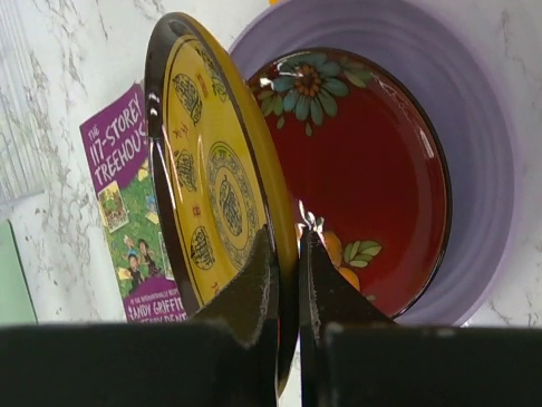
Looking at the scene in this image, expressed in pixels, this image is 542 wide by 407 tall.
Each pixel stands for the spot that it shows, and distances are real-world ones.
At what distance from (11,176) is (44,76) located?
177mm

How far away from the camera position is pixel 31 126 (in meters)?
0.53

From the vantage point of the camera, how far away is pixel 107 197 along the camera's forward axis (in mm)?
392

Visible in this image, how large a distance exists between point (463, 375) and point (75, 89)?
0.48 metres

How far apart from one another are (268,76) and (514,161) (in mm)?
142

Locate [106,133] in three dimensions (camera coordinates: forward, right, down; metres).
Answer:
(0.374, -0.139, -0.060)

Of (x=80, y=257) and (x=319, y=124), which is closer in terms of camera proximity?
(x=319, y=124)

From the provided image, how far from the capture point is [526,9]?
7.05 inches

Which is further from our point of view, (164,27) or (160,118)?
(160,118)

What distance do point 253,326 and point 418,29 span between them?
0.567 feet

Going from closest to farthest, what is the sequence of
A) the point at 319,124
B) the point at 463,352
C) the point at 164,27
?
the point at 463,352 → the point at 164,27 → the point at 319,124

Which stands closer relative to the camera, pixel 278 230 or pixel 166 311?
pixel 278 230

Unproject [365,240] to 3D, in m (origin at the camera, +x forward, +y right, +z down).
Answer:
(0.239, 0.052, 0.020)

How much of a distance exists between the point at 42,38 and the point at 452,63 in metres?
0.45

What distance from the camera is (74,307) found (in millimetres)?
536

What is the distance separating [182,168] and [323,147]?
3.09 inches

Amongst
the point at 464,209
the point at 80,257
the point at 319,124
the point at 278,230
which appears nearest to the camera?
the point at 278,230

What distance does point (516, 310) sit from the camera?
207mm

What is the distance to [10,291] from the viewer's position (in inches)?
26.09

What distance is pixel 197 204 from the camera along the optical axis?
22.2 cm

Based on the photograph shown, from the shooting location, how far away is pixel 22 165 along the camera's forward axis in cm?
56.5

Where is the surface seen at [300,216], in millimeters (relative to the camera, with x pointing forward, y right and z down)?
(266, 18, 8)

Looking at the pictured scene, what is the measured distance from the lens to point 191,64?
0.594 ft
